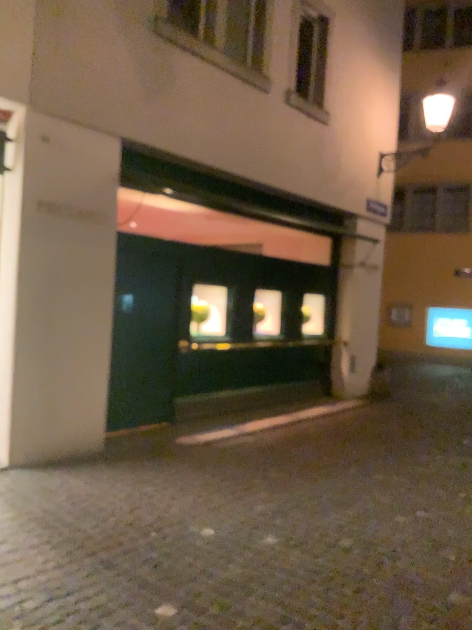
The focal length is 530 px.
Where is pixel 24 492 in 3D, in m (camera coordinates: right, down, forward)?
(-1.62, 1.41, 4.09)

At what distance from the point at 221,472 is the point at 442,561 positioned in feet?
6.81

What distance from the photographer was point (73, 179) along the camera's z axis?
16.1 ft

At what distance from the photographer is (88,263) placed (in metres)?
5.00

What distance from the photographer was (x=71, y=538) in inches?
135

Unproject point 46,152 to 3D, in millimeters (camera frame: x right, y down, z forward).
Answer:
(-1708, -1409, 4836)

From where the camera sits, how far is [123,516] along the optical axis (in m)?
3.78

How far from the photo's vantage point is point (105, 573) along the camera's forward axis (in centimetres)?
302

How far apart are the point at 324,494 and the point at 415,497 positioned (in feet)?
2.43

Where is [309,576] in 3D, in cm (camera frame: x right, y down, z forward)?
(42, 152, 302)

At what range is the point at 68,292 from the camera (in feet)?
16.0

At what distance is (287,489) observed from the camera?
445cm

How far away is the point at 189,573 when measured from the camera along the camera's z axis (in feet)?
9.95

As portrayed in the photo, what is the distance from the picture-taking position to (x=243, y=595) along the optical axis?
9.19 ft
